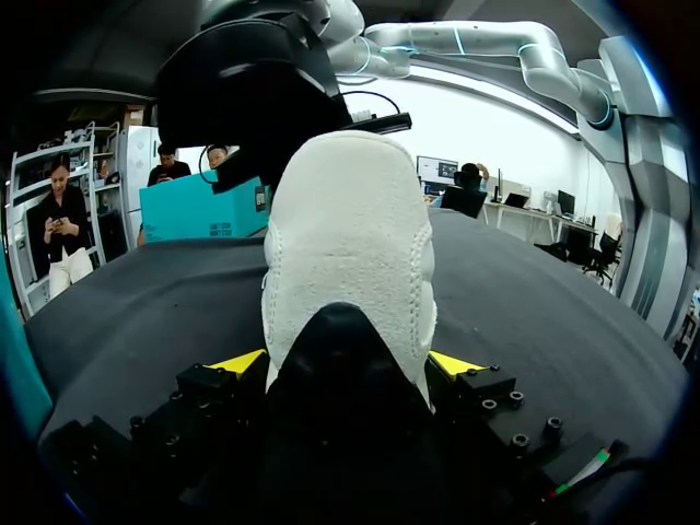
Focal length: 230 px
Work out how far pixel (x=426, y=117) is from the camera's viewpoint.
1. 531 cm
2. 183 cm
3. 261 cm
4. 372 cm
3
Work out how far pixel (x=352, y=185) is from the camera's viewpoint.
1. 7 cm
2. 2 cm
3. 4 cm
1
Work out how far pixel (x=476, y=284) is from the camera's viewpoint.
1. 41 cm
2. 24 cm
2
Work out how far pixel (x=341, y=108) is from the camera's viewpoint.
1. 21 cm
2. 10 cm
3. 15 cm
2
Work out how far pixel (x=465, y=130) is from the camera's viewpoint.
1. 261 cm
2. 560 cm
1
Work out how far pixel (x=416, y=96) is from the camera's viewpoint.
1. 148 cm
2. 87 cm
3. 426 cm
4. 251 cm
4
